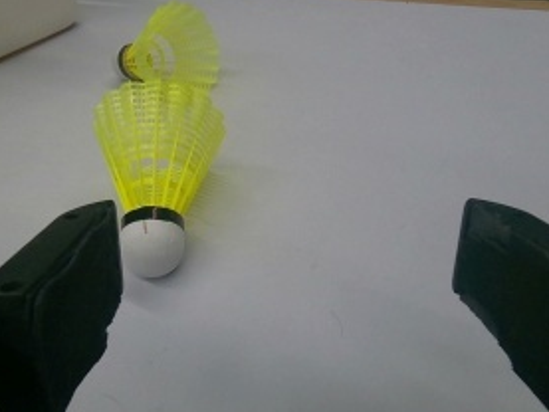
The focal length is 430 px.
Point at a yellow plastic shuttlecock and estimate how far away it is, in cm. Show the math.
Pixel: (159, 129)
Edges: (159, 82), (159, 276)
Apparent span = 276 - 82 = 194 px
Real span ≈ 8.5 cm
Depth = focal length · real span / apparent span = 430 · 8.5 / 194 = 18.8 cm
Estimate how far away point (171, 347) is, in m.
0.157
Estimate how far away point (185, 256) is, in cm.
19.1
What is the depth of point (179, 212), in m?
0.186
